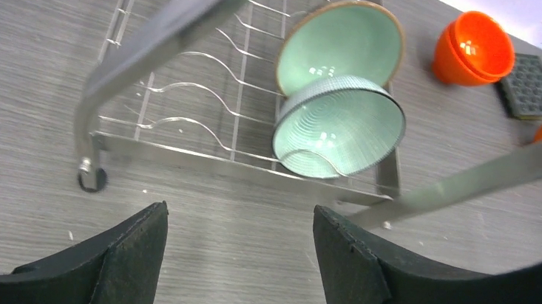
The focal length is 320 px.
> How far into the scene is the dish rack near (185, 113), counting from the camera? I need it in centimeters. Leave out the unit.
33.2
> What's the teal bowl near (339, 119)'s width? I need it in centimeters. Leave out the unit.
10.8
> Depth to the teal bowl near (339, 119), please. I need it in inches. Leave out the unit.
11.0
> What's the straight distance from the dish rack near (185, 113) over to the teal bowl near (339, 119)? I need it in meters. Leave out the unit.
0.155
